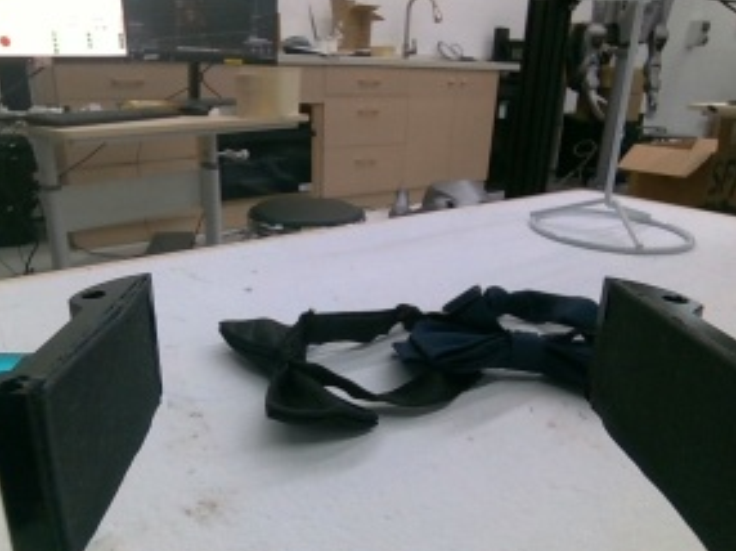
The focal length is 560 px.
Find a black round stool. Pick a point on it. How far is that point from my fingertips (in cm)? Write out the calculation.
Where the fingertips would meet: pixel (366, 317), depth ≈ 11.4 cm
Black round stool: pixel (286, 212), depth ≈ 148.6 cm
Ahead = object depth - fingertip depth = 148.6 - 11.4 = 137.2 cm
Right of the fingertips ≈ -9.6 cm
Down from the fingertips ≈ -18.8 cm
Distance = √(ahead² + right² + down²) = √(137.2² + (-9.6)² + (-18.8)²) = 138.8 cm
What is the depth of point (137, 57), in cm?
176.9
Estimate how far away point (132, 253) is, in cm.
248.5
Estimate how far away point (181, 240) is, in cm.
249.7
